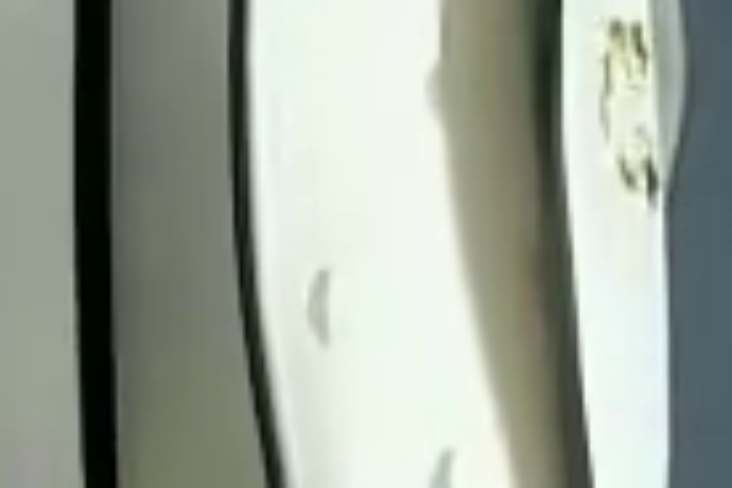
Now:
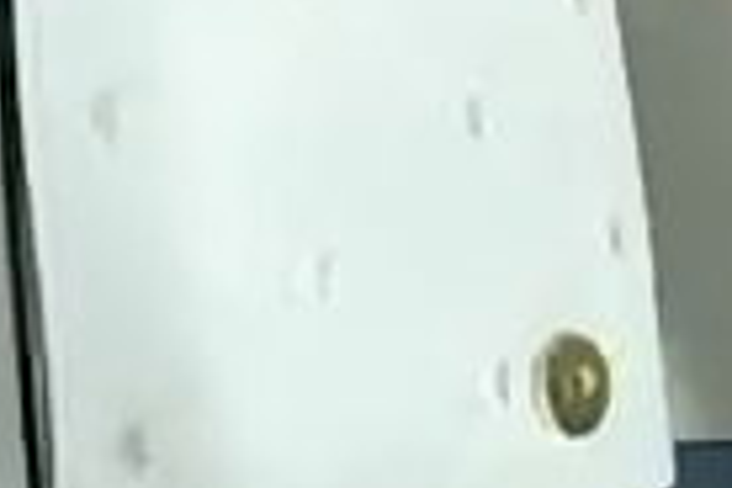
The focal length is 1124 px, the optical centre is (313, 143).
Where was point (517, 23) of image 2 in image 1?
moved
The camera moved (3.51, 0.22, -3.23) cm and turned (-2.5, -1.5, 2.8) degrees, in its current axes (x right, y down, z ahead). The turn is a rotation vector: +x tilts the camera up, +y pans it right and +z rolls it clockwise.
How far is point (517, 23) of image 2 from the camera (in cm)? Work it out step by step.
Match in image 1: it moved, so can't triangulate
Depth by eye ~ 19.5 cm
